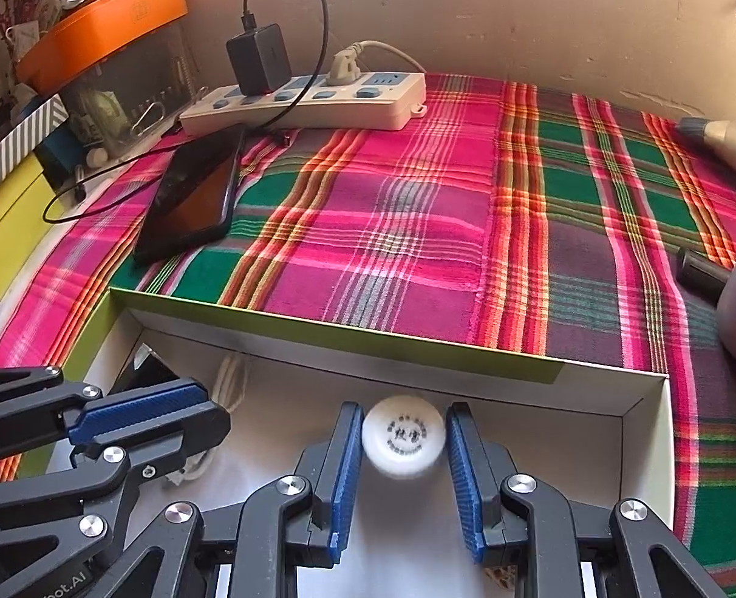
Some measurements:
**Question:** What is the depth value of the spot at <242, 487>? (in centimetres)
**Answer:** 12.4

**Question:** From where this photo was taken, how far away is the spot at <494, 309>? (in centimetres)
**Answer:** 15.6

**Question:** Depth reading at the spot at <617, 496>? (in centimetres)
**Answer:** 9.6

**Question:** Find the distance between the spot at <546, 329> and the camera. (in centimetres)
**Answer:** 14.6

